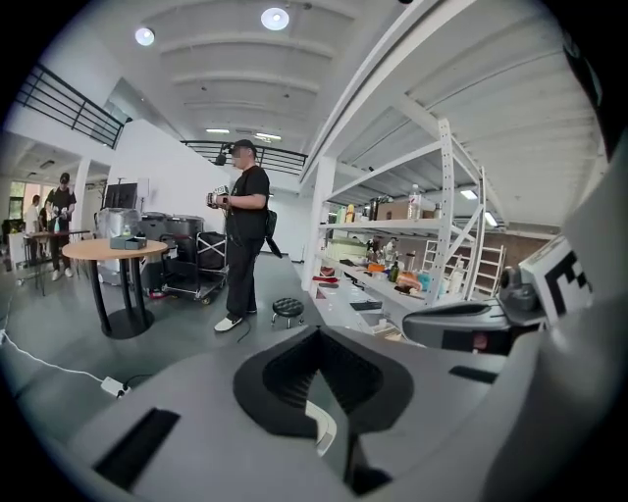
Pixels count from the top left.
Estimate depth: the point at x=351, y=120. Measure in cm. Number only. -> 131.3
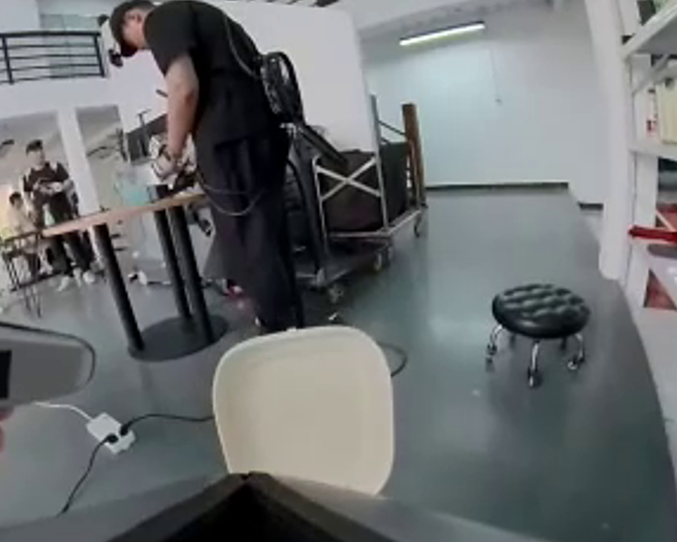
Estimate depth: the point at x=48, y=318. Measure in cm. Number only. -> 255.3
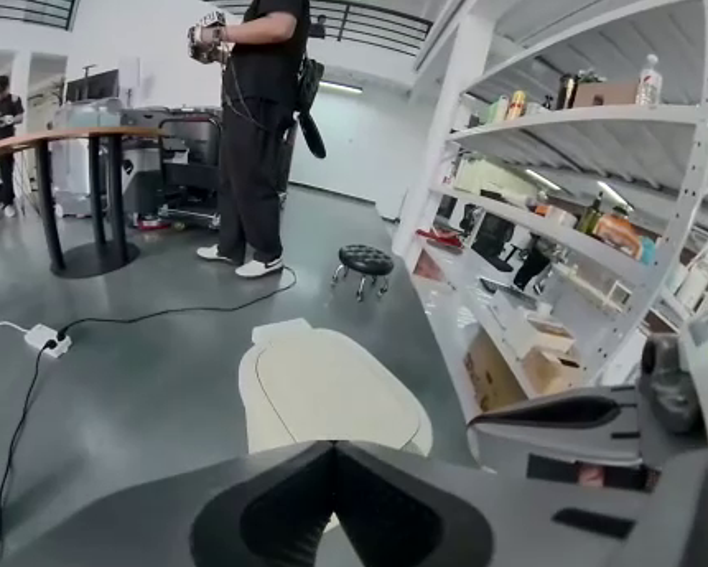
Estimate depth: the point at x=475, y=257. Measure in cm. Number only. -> 193.9
